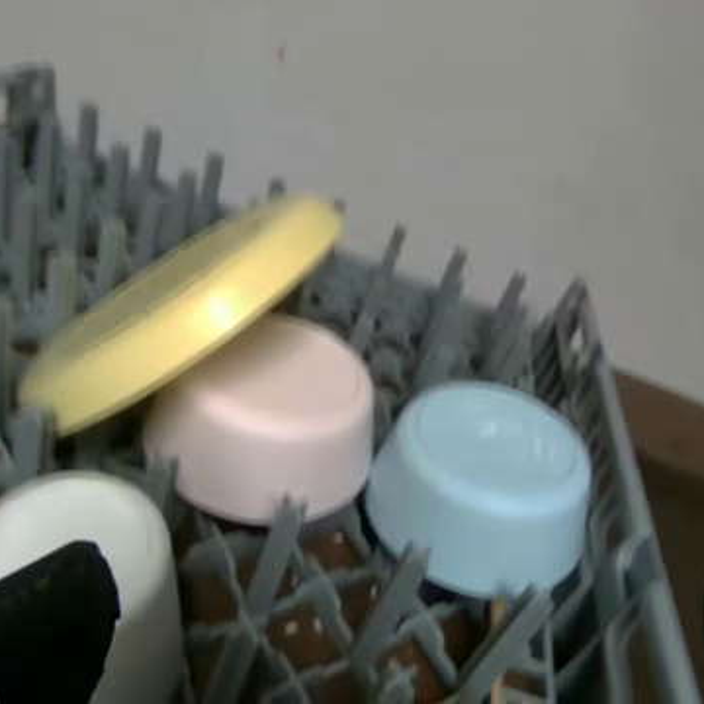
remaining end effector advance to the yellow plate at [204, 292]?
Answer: 162 millimetres
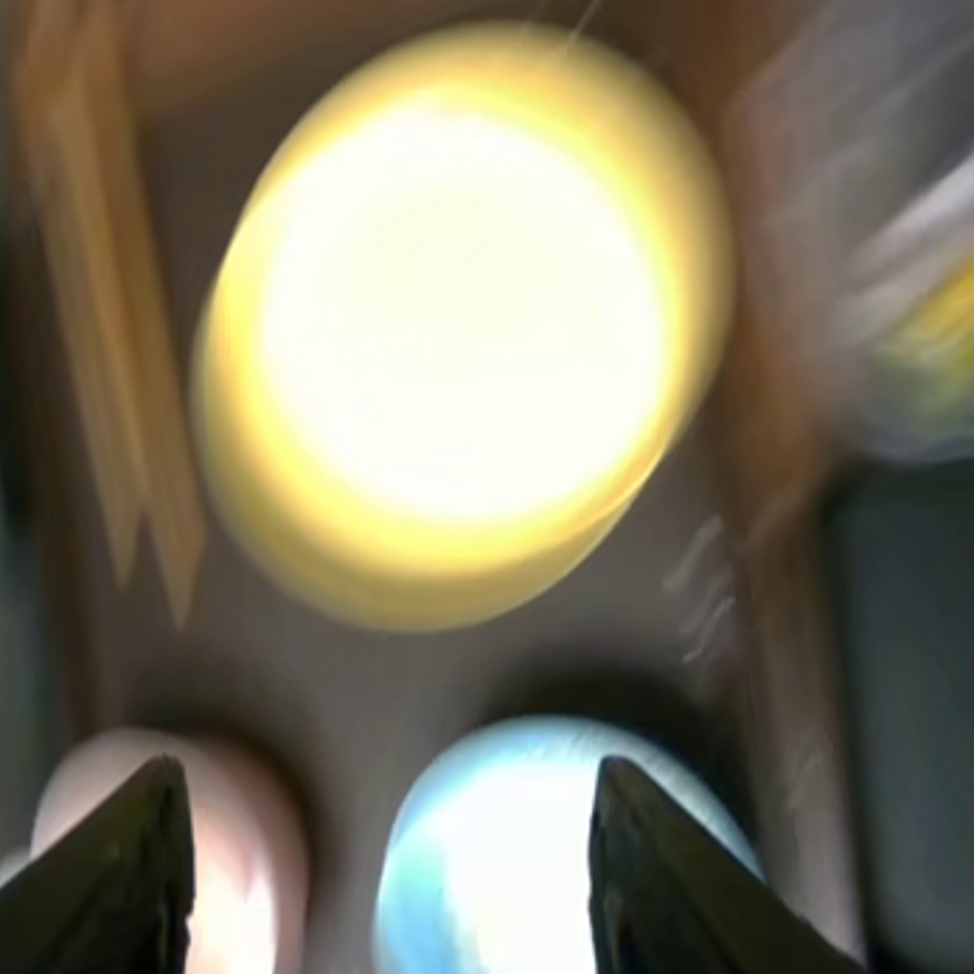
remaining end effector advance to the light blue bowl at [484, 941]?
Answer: 150 millimetres
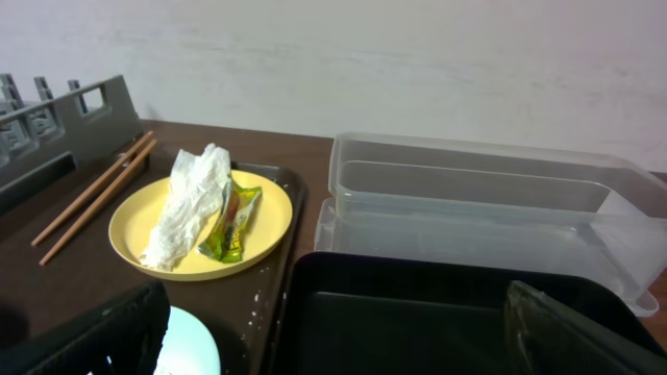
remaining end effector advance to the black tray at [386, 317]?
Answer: 145 millimetres
